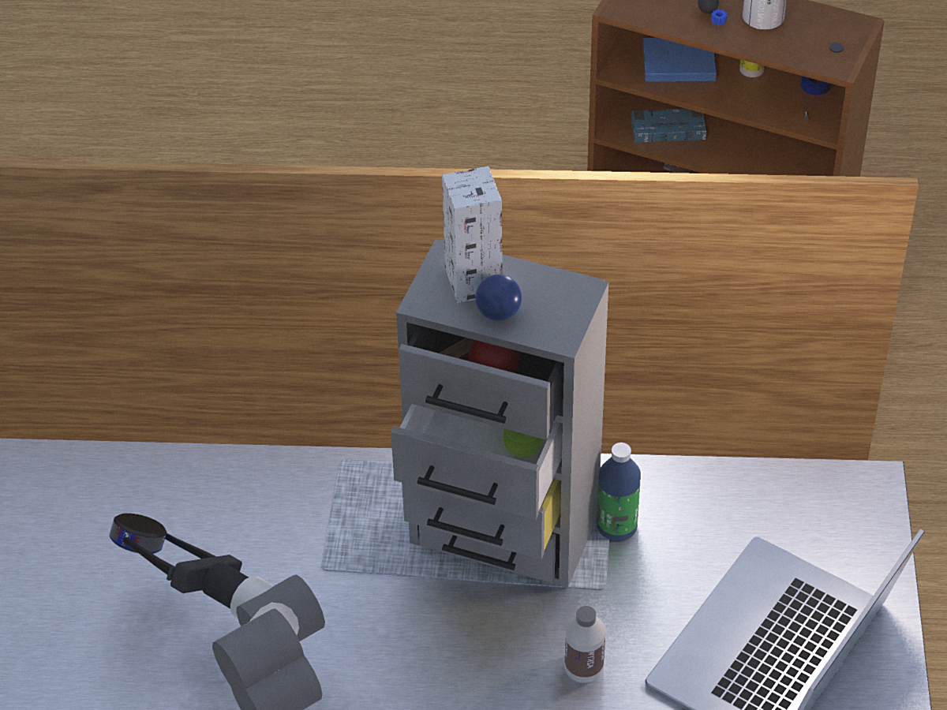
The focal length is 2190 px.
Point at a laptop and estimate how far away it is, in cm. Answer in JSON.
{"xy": [769, 634], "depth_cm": 341.1}
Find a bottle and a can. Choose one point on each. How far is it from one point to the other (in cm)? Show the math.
Bottle: at (585, 646), depth ≈ 330.0 cm
Can: at (138, 532), depth ≈ 337.6 cm
Difference across the image ≈ 70.5 cm
Depth difference = 337.6 - 330.0 = 7.6 cm
Straight-line distance = sqrt(difference across the image^2 + depth difference^2) = sqrt(70.5^2 + 7.6^2) = 70.9 cm
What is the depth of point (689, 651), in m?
3.39
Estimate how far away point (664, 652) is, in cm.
340.7
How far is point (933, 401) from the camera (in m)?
4.55
